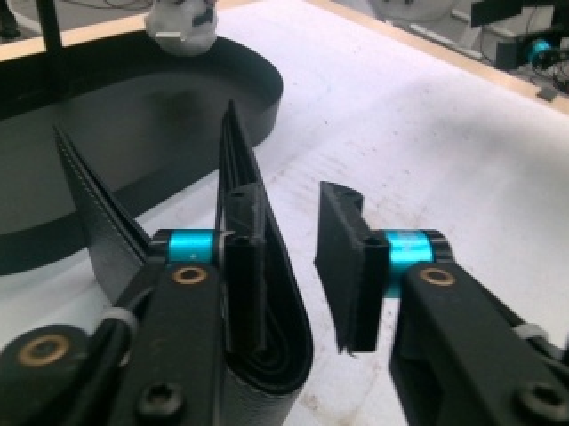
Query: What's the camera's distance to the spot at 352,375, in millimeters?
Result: Close to 189 mm.
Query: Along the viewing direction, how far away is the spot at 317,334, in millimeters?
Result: That's 200 mm.
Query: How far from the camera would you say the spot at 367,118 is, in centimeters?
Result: The depth is 36.7 cm.
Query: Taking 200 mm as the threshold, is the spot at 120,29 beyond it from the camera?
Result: yes
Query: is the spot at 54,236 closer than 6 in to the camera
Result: no
